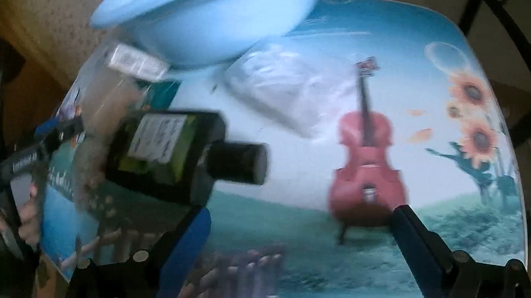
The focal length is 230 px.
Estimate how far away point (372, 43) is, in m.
0.180
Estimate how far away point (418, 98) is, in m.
0.147
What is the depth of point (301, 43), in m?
0.186
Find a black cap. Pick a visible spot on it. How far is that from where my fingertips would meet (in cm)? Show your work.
Where the fingertips would meet: at (299, 207), depth ≈ 12.9 cm
Black cap: at (233, 162), depth ≈ 11.8 cm
Forward = object depth − fingertip depth = 11.8 − 12.9 = -1.1 cm
Right of the fingertips ≈ -3.5 cm
Down from the fingertips ≈ -2.7 cm
Straight-line distance = √(forward² + right² + down²) = √((-1.1)² + (-3.5)² + (-2.7)²) = 4.6 cm
